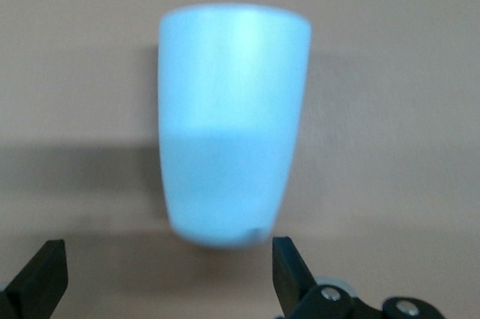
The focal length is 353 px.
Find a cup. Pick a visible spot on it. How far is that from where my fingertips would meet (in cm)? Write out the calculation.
Where the fingertips would meet: pixel (170, 247), depth ≈ 16.4 cm
Cup: pixel (232, 123), depth ≈ 14.3 cm
Ahead = object depth - fingertip depth = 14.3 - 16.4 = -2.1 cm
Right of the fingertips ≈ 2.7 cm
Down from the fingertips ≈ -5.8 cm
Total distance = √(ahead² + right² + down²) = √((-2.1)² + 2.7² + (-5.8)²) = 6.7 cm
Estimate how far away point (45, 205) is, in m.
0.216
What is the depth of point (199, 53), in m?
0.142
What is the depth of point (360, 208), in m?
0.210
